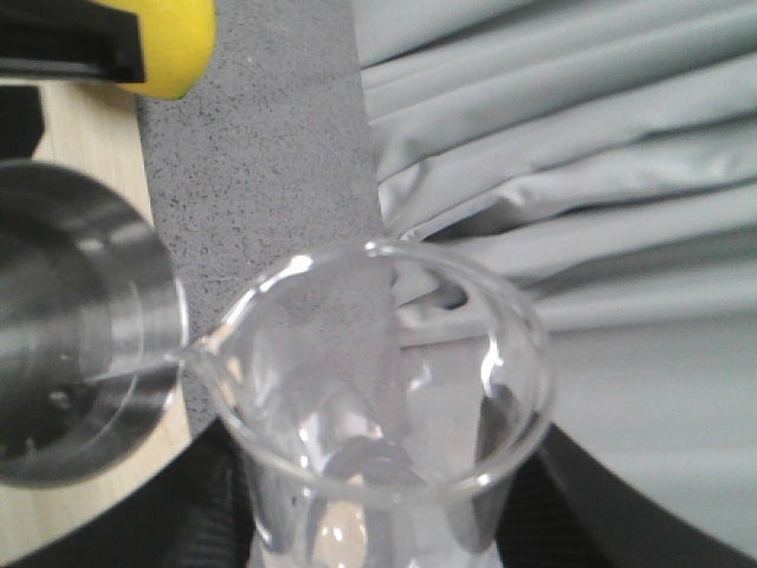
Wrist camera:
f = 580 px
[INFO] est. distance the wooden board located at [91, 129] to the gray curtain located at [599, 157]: 385 millimeters
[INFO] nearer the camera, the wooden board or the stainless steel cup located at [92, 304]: the stainless steel cup
